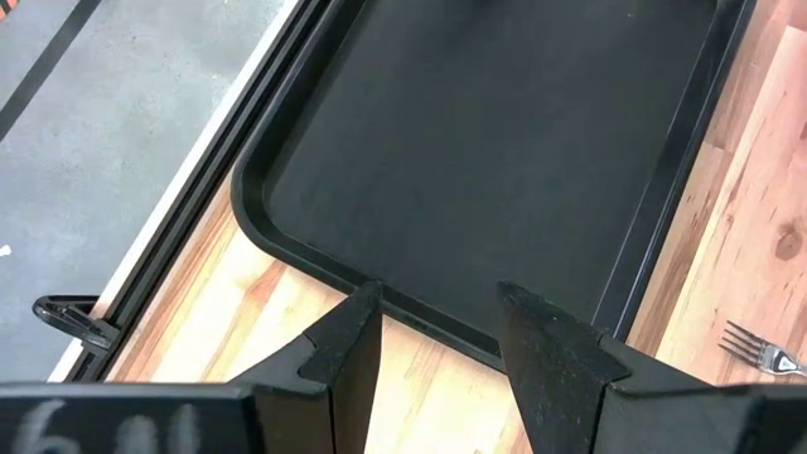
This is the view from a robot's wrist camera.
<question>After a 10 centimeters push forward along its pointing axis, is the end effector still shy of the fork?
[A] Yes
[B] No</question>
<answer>A</answer>
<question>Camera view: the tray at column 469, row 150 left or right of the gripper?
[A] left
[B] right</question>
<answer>B</answer>
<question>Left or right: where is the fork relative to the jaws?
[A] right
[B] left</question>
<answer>A</answer>
